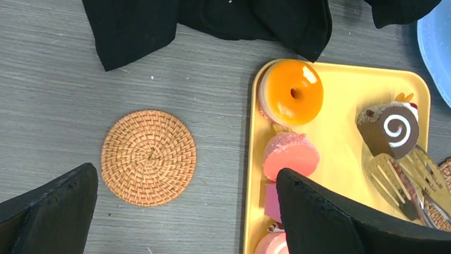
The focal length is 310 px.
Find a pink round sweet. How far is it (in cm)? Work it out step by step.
Position in the image: (291, 153)
Edge pixels: (264, 158), (316, 150)
Size in pixels = √((316 − 264)² + (158 − 150)²) = 53 px
True size ≈ 5.1 cm
Distance from the camera = focal length × true size ÷ size in pixels = 310 × 5.1 ÷ 53 = 29.8 cm
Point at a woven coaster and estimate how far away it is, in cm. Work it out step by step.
Position in the image: (149, 149)
Edge pixels: (101, 158), (196, 158)
Size in pixels = 196 − 101 = 95 px
True size ≈ 9.6 cm
Distance from the camera = focal length × true size ÷ size in pixels = 310 × 9.6 ÷ 95 = 31.3 cm
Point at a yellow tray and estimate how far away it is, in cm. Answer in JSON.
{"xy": [360, 88], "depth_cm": 35.5}
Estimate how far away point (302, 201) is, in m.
0.113
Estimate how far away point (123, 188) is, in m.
0.311
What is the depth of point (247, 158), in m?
0.336
